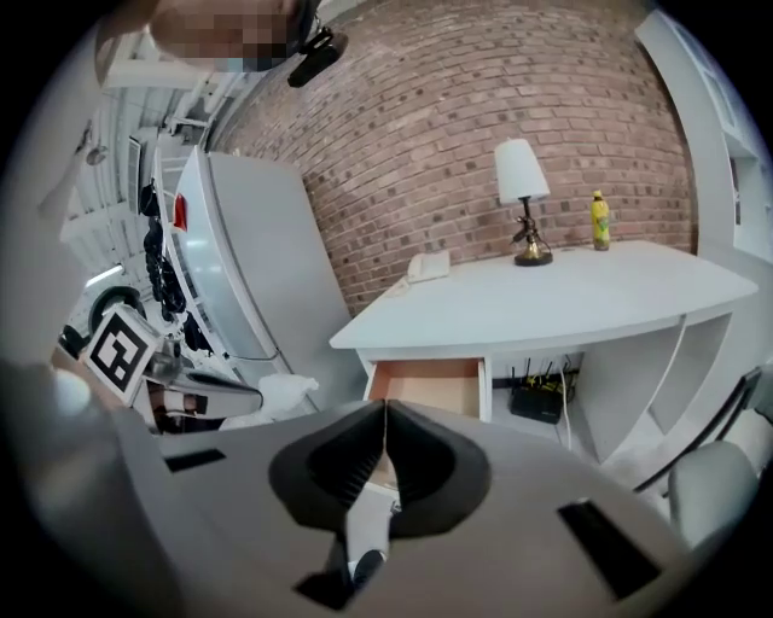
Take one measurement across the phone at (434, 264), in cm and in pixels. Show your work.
Physical size ≈ 17.4 cm
Edges: (407, 270), (449, 262)
Size in pixels = √((449 - 407)² + (270 - 262)²) = 43 px
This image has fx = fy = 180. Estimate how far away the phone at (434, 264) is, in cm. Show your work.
Depth = focal length · physical size / size in pixels = 180 · 17.4 / 43 = 72.8 cm
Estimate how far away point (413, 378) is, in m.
0.54
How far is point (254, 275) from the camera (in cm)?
57.9
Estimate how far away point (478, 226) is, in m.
0.70
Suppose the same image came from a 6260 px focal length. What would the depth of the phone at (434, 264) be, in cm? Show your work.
Depth = focal length · physical size / size in pixels = 6260 · 17.4 / 43 = 2533.1 cm
